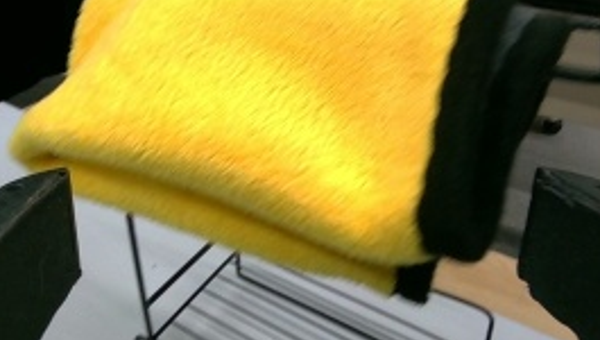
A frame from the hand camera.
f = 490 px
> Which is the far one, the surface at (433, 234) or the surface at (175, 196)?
The surface at (175, 196)
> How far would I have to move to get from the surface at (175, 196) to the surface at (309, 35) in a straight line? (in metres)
0.058 m
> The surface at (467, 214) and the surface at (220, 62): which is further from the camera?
The surface at (220, 62)
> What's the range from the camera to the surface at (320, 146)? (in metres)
0.123 m
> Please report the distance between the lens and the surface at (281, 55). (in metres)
0.134 m
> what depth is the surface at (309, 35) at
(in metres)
0.134 m
